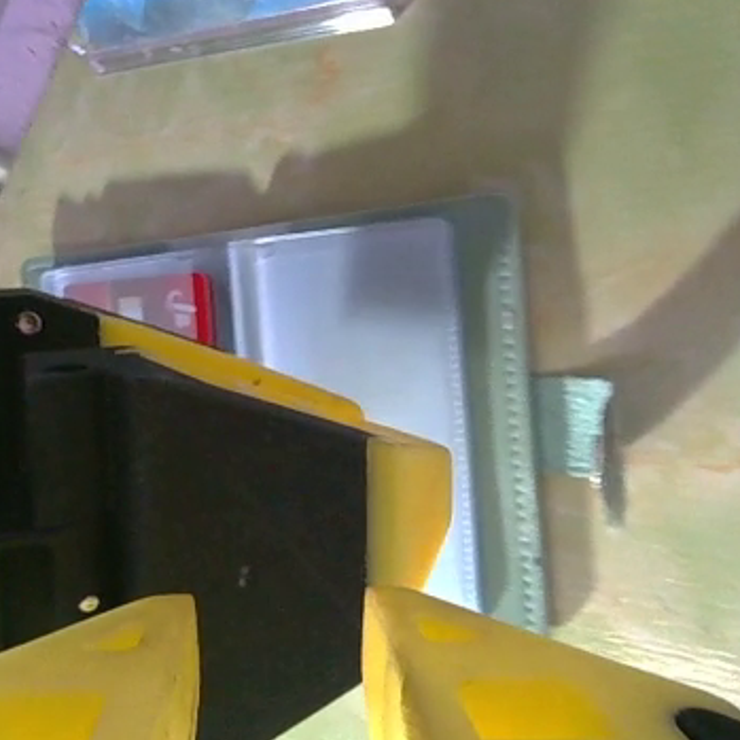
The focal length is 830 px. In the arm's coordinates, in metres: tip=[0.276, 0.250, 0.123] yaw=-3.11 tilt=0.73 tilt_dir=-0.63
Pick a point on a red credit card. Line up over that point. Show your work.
Red credit card: pixel (170, 302)
Where the gripper would land: (399, 560)
Offset right in the picture ≈ -0.102 m
Offset up in the picture ≈ 0.038 m
Picture right, in the arm's axes = (cos(yaw), sin(yaw)) = (cos(-3.11), sin(-3.11)) = (-1.000, -0.032)
Picture up, in the arm's axes = (-sin(yaw), cos(yaw)) = (0.032, -1.000)
Move = offset right * picture right + offset up * picture up = -0.102 * (-1.000, -0.032) + 0.038 * (0.032, -1.000) = (0.103, -0.035) m
New position = tip + move = (0.276, 0.250) + (0.103, -0.035) = (0.379, 0.215) m
Distance to move = sqrt(0.103^2 + (-0.035)^2) = 0.109 m
Lined up before the move (within 0.02 m)? 0.109 >= 0.02, so no
